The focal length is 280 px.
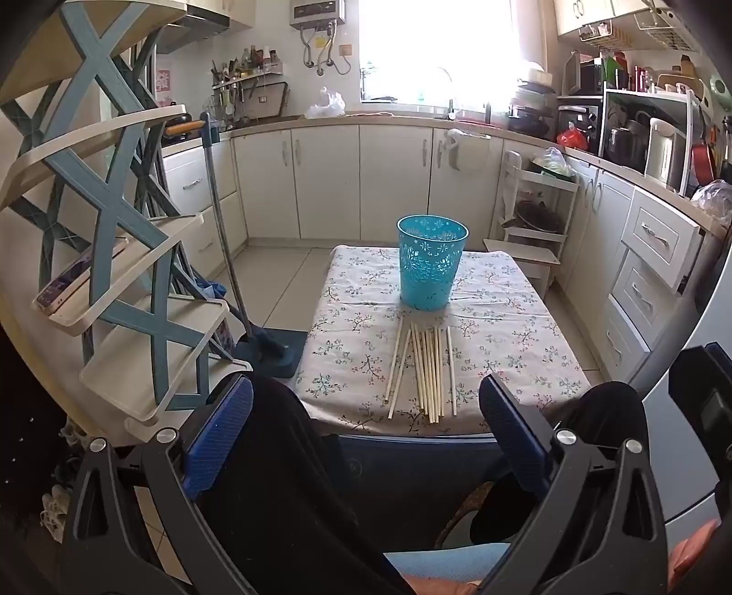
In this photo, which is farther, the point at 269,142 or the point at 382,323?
the point at 269,142

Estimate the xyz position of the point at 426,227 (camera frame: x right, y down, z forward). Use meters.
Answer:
(0.130, -0.146, 0.567)

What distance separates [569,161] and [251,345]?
169.8cm

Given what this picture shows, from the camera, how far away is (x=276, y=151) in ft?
4.47

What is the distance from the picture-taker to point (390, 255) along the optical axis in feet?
2.44

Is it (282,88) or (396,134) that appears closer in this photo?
(396,134)

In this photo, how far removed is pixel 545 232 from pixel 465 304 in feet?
3.13

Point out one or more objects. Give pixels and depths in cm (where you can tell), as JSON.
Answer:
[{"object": "turquoise perforated cup", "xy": [430, 263], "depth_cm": 48.7}, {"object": "blue-and-cream shelf rack", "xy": [123, 256], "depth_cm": 25.5}, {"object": "mop", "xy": [255, 330]}, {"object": "floral cloth", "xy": [517, 339], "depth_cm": 47.8}]

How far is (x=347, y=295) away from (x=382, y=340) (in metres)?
0.15

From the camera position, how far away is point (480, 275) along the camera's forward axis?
0.66 meters

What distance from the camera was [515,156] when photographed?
1027 millimetres

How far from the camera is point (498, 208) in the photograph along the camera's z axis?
136.2cm

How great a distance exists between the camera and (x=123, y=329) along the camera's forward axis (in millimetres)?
387

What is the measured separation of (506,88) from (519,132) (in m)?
0.39

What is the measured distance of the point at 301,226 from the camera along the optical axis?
1.64m

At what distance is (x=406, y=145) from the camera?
127.0 cm

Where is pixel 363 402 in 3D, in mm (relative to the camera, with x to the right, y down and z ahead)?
(0, 147, 378)

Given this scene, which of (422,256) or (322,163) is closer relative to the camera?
(422,256)
